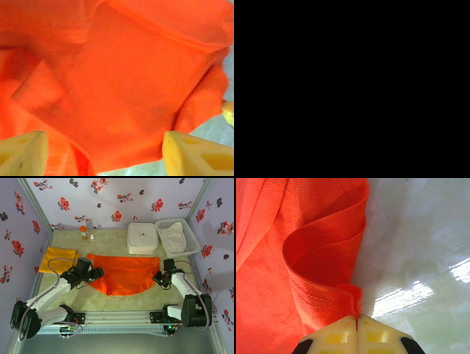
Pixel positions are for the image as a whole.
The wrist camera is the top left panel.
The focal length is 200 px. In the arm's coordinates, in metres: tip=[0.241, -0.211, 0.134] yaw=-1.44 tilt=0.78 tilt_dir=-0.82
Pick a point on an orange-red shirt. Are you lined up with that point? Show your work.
Orange-red shirt: at (107, 60)
Where the gripper would land if lowered vertically: (37, 93)
Offset right in the picture ≈ 0.098 m
Offset up in the picture ≈ 0.022 m
Picture right, in the arm's axes = (cos(yaw), sin(yaw)) = (cos(-1.44), sin(-1.44)) = (0.130, -0.991)
Picture up, in the arm's axes = (-sin(yaw), cos(yaw)) = (0.991, 0.130)
Move = offset right × picture right + offset up × picture up = 0.098 × (0.130, -0.991) + 0.022 × (0.991, 0.130) = (0.035, -0.094) m
New position = tip + move = (0.241, -0.211) + (0.035, -0.094) = (0.276, -0.305) m
Length of the move = √(0.035² + (-0.094)²) = 0.100 m
Lined up (within 0.02 m)? 0.100 ≥ 0.02, so no
